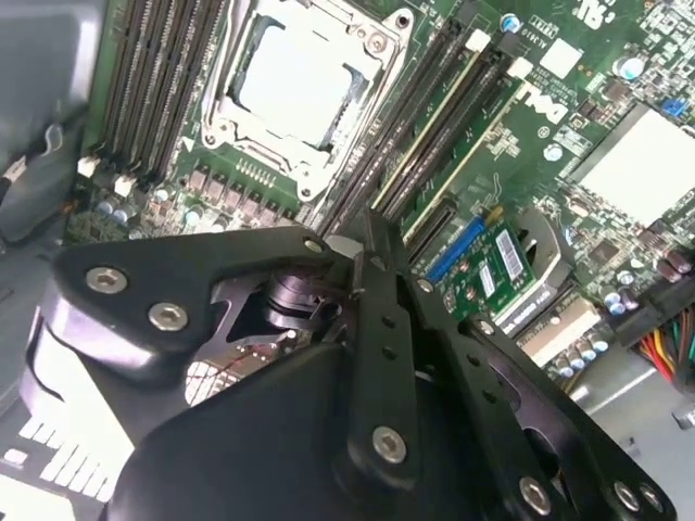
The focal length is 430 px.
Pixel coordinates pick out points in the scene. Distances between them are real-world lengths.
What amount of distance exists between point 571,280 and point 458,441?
190 millimetres

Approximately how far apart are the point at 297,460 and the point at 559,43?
0.641ft

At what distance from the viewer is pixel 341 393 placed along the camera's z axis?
7.7 centimetres

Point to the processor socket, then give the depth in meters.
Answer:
[293, 87], 0.196 meters

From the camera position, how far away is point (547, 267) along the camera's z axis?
6.46 inches

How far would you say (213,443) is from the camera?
0.061m

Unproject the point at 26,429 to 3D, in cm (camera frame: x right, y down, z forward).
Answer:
(-14.2, 7.6, 18.9)

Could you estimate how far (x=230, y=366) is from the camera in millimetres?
268

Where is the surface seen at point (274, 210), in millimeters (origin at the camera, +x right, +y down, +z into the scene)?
(-39, -26, 236)

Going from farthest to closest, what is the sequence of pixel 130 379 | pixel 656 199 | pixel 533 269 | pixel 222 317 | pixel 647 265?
pixel 647 265 → pixel 656 199 → pixel 533 269 → pixel 222 317 → pixel 130 379

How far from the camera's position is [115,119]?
0.219 meters

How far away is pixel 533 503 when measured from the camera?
6.5 cm

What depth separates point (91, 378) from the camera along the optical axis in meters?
0.068

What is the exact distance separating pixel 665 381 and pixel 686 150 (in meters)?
0.121

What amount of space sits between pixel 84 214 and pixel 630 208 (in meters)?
0.301

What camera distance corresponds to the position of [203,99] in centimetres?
21.1

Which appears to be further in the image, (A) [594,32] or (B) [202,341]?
(A) [594,32]

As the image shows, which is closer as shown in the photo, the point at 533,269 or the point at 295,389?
the point at 295,389
